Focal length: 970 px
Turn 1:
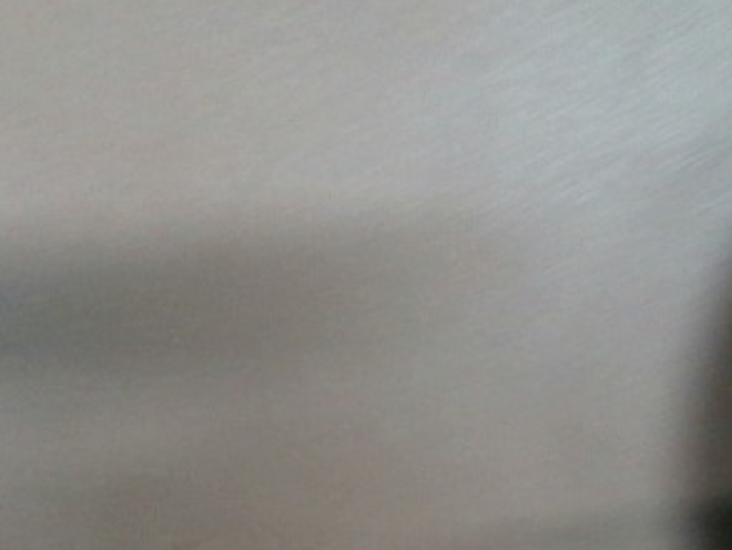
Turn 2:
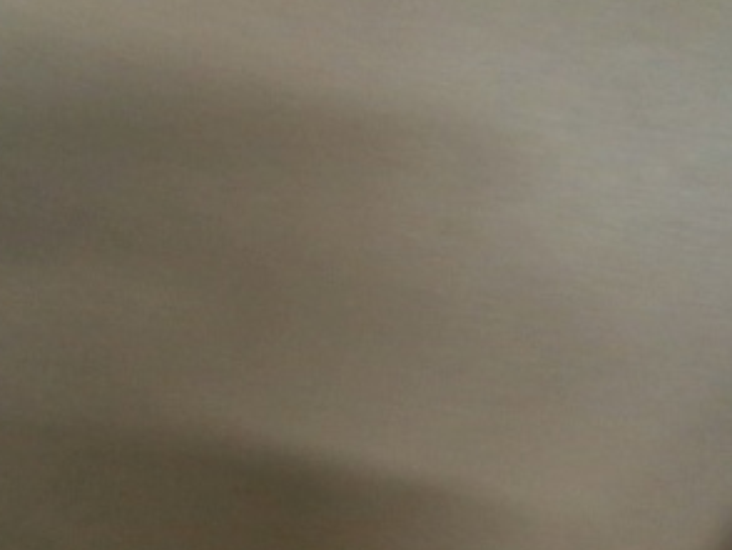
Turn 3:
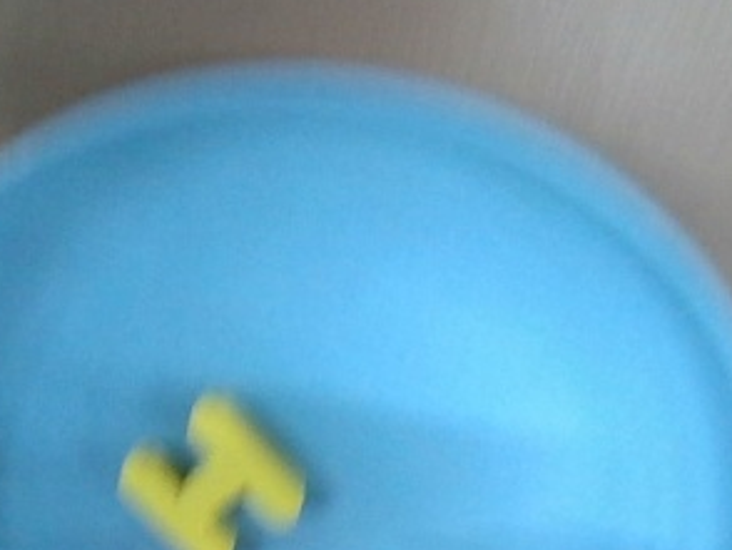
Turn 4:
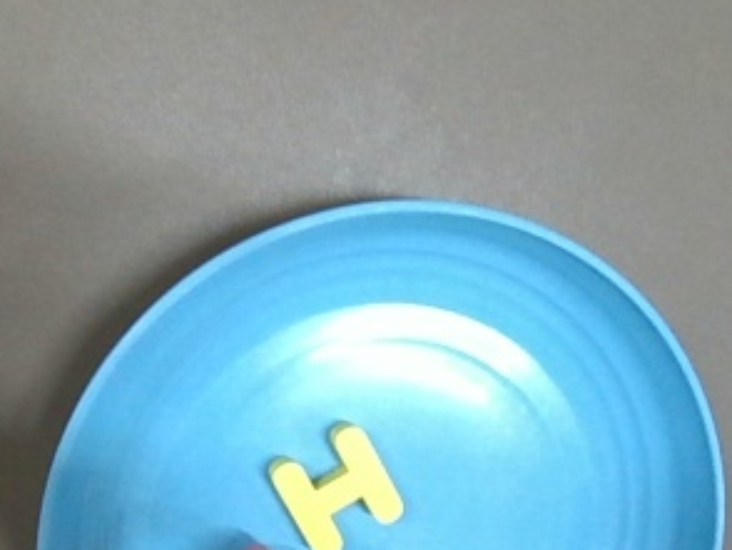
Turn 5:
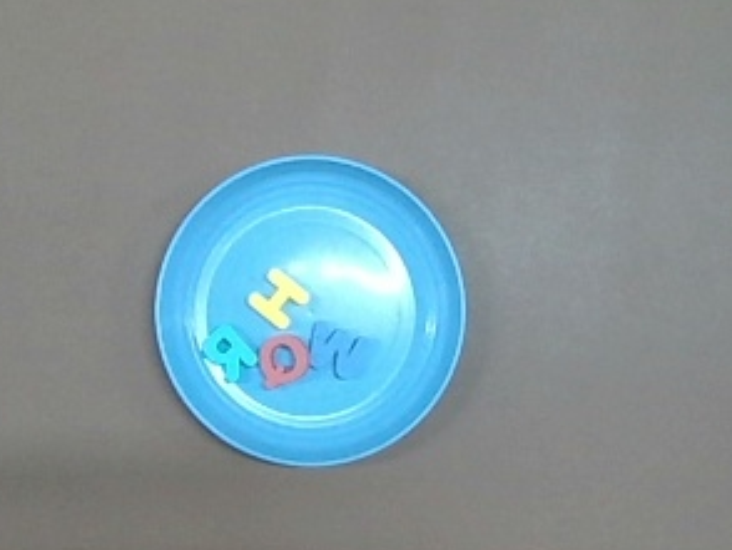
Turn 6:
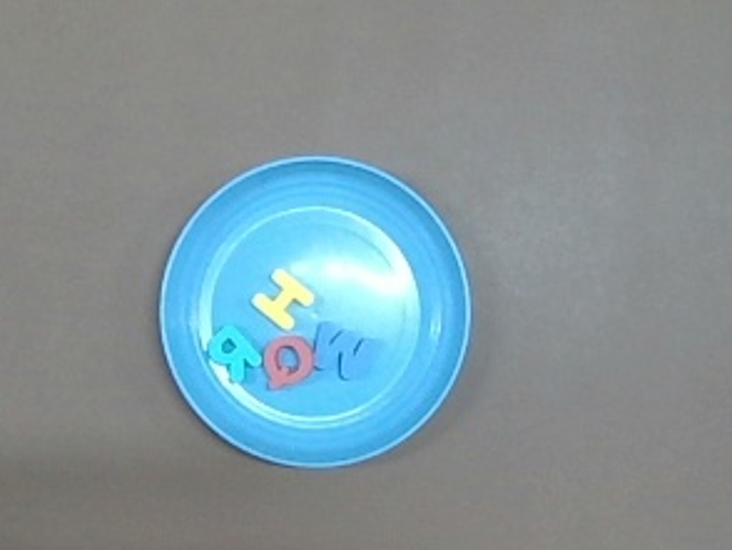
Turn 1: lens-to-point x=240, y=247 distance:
8.0 in
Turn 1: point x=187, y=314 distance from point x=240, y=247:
0.7 in
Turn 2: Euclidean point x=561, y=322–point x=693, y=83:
2.2 in
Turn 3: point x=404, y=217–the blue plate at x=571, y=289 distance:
1.4 in
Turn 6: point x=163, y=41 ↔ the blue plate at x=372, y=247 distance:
7.5 in
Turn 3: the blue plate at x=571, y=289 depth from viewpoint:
7.4 in
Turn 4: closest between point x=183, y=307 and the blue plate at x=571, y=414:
point x=183, y=307
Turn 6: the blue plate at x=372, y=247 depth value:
25.0 in
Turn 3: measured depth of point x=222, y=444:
7.7 in
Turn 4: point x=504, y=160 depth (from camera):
11.2 in
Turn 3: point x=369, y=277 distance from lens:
7.6 in
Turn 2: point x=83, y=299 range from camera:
8.5 in
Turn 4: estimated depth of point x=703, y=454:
11.1 in
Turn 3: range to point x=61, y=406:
7.9 in
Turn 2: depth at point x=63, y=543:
8.8 in
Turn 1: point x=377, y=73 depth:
7.9 in
